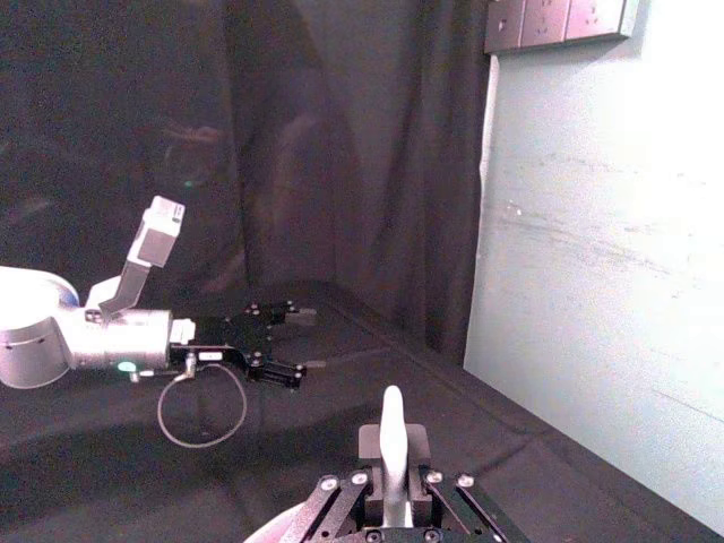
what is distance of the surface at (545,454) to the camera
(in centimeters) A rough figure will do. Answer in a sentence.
The surface at (545,454) is at a depth of 48 cm.
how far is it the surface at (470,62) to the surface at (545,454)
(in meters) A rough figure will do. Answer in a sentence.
Measured in 3D, the distance from the surface at (470,62) to the surface at (545,454) is 0.72 m.
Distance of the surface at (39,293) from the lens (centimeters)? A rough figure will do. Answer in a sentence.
Relative to the camera, the surface at (39,293) sits at a depth of 39 cm.
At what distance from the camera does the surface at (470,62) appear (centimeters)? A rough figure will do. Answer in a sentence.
The camera sees the surface at (470,62) at a depth of 87 cm.
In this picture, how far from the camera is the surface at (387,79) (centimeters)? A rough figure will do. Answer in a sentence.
The surface at (387,79) is at a depth of 87 cm.
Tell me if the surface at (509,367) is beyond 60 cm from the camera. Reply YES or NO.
YES
